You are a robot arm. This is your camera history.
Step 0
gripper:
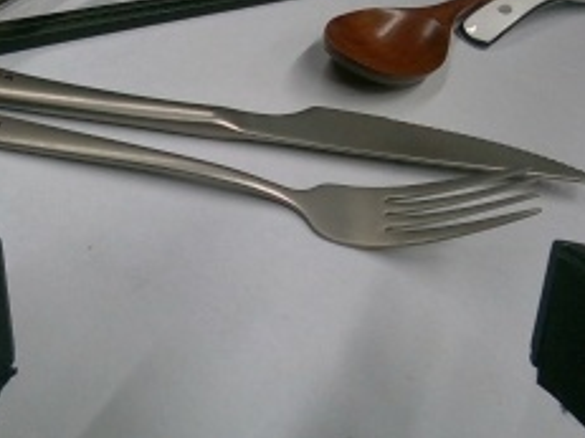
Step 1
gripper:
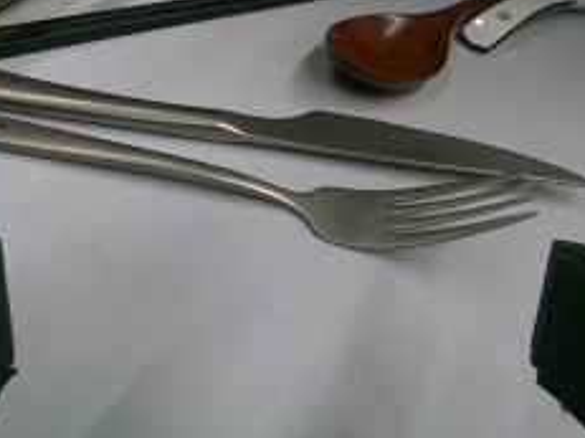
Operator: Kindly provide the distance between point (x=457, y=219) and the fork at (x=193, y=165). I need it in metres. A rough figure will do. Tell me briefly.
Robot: It's about 0.08 metres.
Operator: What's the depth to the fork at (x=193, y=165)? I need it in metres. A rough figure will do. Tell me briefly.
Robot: Close to 0.17 metres.
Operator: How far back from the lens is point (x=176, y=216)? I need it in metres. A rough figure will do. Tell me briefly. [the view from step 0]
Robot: Point (x=176, y=216) sits about 0.16 metres away.
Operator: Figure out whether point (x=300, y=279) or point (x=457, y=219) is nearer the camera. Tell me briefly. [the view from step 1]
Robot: Point (x=300, y=279), it seems.
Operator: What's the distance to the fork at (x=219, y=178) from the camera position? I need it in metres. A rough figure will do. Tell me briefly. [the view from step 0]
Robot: Approximately 0.16 metres.
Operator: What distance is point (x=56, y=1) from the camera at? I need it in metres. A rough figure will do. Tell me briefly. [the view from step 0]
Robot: Point (x=56, y=1) sits about 0.21 metres away.
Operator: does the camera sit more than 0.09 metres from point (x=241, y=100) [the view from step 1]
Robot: yes
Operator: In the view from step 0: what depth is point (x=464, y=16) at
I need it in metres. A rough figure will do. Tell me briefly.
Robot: Looks like 0.25 metres.
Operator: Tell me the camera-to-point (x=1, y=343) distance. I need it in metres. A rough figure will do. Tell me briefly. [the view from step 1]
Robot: Maybe 0.08 metres.
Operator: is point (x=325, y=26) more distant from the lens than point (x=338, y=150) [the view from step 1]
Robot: yes
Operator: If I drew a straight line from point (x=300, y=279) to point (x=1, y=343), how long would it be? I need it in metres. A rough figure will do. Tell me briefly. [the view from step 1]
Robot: 0.09 metres
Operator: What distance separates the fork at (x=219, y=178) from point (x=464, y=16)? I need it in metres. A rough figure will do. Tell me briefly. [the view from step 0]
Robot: I get 0.15 metres.
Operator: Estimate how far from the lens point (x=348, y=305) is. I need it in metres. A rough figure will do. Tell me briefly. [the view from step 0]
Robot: Approximately 0.15 metres.
